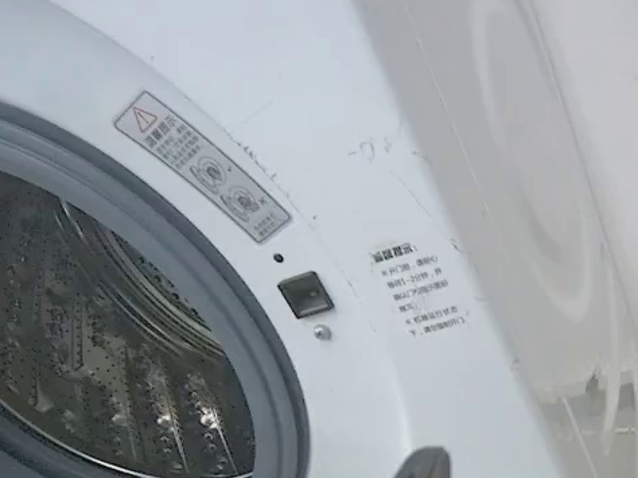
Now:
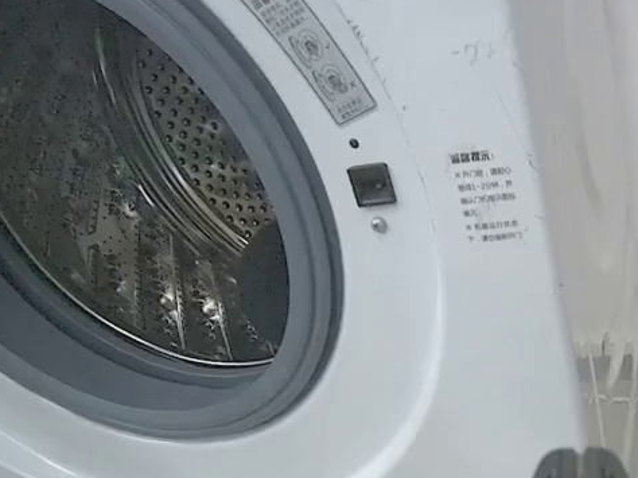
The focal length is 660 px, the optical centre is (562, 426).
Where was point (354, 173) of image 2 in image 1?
[285, 286]
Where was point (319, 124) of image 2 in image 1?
[240, 245]
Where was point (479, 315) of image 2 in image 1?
[441, 406]
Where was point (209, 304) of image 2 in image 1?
[206, 415]
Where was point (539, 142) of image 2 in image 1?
[461, 222]
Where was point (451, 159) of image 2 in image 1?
[374, 258]
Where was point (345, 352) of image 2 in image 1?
[319, 462]
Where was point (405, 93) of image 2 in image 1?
[313, 203]
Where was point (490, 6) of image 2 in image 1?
[376, 98]
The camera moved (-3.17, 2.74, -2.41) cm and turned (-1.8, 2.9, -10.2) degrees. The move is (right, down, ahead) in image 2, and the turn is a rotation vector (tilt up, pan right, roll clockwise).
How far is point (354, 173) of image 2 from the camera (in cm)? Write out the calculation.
Match in image 1: (285, 286)
Lens distortion: small
Without the rotation = (285, 286) rotated by (1.8, -2.9, 10.2) degrees = (275, 209)
Shift in x = 275 - 354 = -79 px
Pixels from centre = 275 - 562 = -287 px
Depth = (focal length × move right - pixels from centre × move ahead) / shift = (660 × (-3.17) - (-287) × (-2.41)) / (-79) = (-2092.2 - 691.67) / (-79) = -2783.87 / (-79) = 35.2 cm
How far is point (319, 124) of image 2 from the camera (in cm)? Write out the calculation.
Match in image 1: (240, 245)
Lens distortion: small
Without the rotation = (240, 245) rotated by (1.8, -2.9, 10.2) degrees = (235, 158)
Shift in x = 235 - 319 = -84 px
Pixels from centre = 235 - 562 = -327 px
Depth = (focal length × move right - pixels from centre × move ahead) / shift = (660 × (-3.17) - (-327) × (-2.41)) / (-84) = (-2092.2 - 788.07) / (-84) = -2880.27 / (-84) = 34.3 cm
